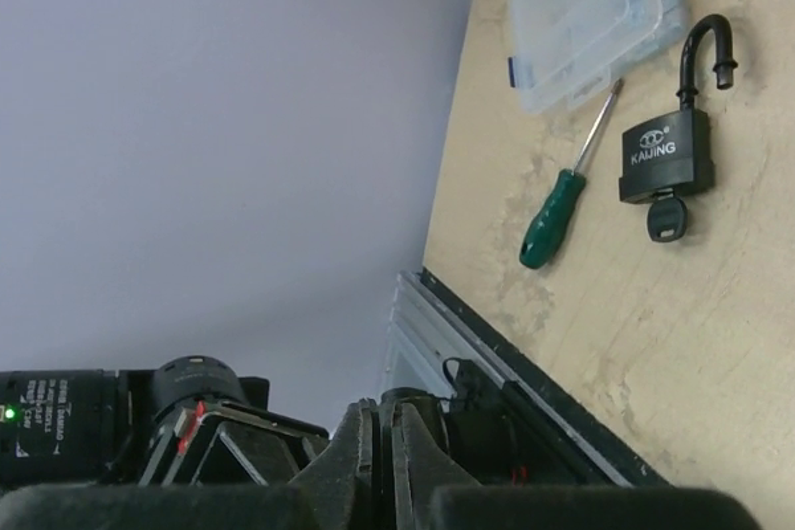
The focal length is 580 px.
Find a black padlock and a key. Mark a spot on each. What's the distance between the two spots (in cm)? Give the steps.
Black padlock: pixel (664, 151), depth ≈ 35.5 cm
Key: pixel (667, 219), depth ≈ 35.9 cm
Offset across the image ≈ 4.2 cm
Depth offset = 35.9 − 35.5 = 0.4 cm
Straight-line distance = √(offset across the image² + depth offset²) = √(4.2² + 0.4²) = 4.2 cm
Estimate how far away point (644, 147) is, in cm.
36.7
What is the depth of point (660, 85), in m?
0.386
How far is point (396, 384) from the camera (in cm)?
77.9
